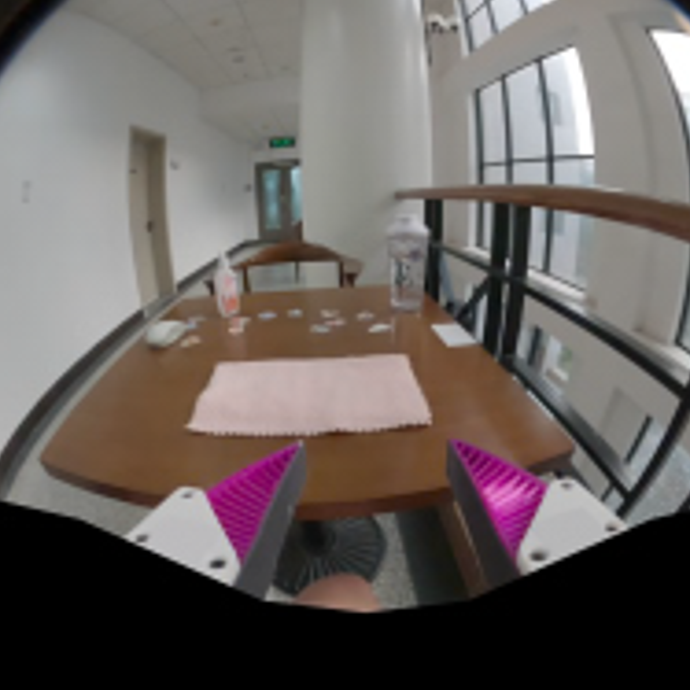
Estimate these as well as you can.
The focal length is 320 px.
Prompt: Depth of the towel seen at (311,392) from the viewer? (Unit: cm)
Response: I'd estimate 44.0 cm.

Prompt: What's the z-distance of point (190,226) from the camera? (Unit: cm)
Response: 438.1 cm.

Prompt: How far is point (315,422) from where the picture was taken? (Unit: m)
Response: About 0.383 m.

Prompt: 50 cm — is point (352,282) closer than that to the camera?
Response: No.

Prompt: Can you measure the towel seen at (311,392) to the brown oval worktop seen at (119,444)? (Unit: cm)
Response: They're about 28.3 cm apart.

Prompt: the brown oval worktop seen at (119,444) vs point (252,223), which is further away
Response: point (252,223)

